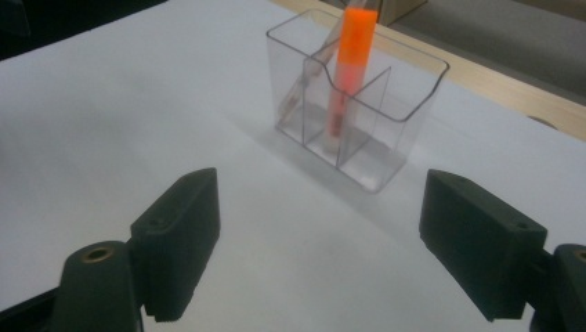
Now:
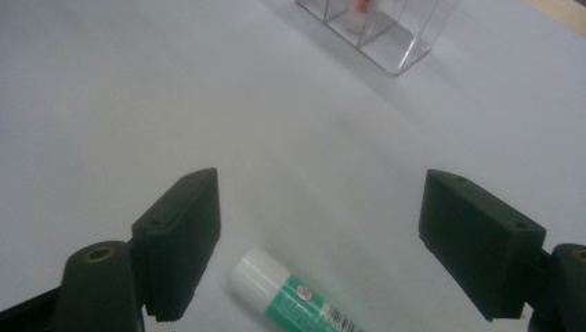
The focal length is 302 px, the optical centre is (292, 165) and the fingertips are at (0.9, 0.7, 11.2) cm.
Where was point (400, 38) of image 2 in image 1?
[376, 151]
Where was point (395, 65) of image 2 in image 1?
[375, 181]
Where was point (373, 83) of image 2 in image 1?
[355, 203]
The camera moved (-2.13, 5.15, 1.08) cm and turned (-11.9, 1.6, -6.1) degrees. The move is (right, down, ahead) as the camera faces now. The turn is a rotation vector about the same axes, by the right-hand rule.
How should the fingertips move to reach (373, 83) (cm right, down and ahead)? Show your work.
In image 1: (355, 203)
Lens distortion: small
With the camera's turn undone = (355, 203) rotated by (11.9, -1.6, 6.1) degrees = (345, 146)
Disparity in y = 146 - 83 = 63 px
Pixels from centre = 146 - 165 = -19 px
Depth = (focal length * move down - pixels from centre * move ahead) / disparity = (302 * 5.15 - (-19) * 1.08) / 63 = (1555.3 - (-20.52)) / 63 = 1575.82 / 63 = 25.0 cm
Right of the camera = (x - centre x) * depth / focal length = (373 - 292) * 25.0 / 302 = 6.7 cm
Down from the camera = (y - centre y) * depth / focal length = (83 - 165) * 25.0 / 302 = -6.8 cm
From the fingertips = (right, down, depth) - fingertips = (6.7, -6.8, 25.0) - (0.9, 0.7, 11.2) = (5.8, -7.5, 13.8) cm
If I closed now, would that point be between the fingertips? no
